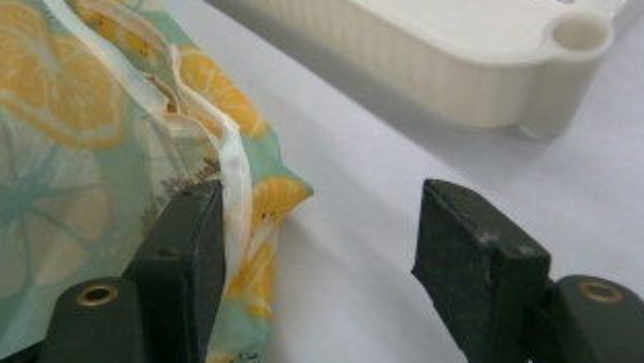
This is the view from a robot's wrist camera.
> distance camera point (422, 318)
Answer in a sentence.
From the lens, point (422, 318) is about 13.4 cm away.
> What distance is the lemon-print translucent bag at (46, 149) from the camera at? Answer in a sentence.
The picture puts the lemon-print translucent bag at (46, 149) at a depth of 10.0 cm.
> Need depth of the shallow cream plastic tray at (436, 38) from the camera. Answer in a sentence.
The camera sees the shallow cream plastic tray at (436, 38) at a depth of 14.0 cm.
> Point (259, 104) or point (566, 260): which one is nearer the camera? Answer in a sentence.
Comparing point (259, 104) and point (566, 260), the smaller distance from the camera belongs to point (566, 260).
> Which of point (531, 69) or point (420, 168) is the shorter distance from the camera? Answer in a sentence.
Weighing point (531, 69) against point (420, 168) for camera distance, the nearer is point (531, 69).
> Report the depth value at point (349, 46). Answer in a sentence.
Point (349, 46) appears at a camera distance of 18.3 cm.
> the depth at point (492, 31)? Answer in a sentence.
From where the picture was taken, point (492, 31) is about 18.1 cm away.
